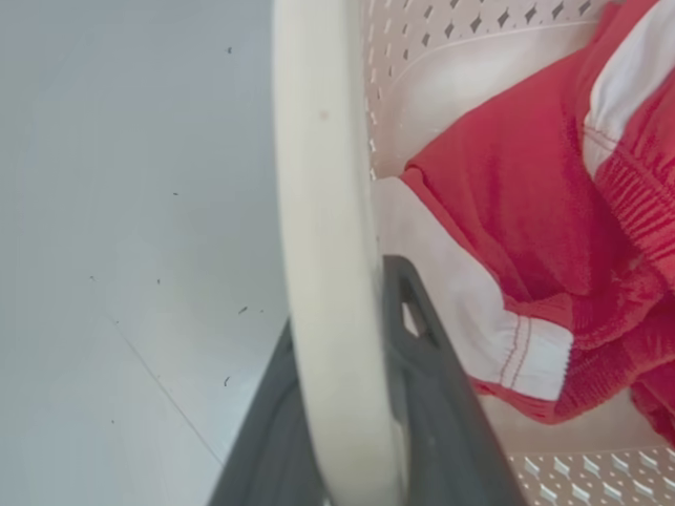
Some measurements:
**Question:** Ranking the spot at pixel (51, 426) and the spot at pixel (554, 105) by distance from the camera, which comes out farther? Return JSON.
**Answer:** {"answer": "spot at pixel (51, 426)"}

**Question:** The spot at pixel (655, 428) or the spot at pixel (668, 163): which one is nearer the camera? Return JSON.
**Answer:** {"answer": "spot at pixel (668, 163)"}

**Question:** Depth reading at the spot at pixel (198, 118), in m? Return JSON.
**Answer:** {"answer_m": 0.226}

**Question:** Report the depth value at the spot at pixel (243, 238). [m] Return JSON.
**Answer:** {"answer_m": 0.227}

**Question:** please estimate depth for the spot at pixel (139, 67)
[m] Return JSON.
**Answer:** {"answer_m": 0.226}

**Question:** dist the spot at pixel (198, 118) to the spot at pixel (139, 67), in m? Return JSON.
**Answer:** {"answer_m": 0.036}

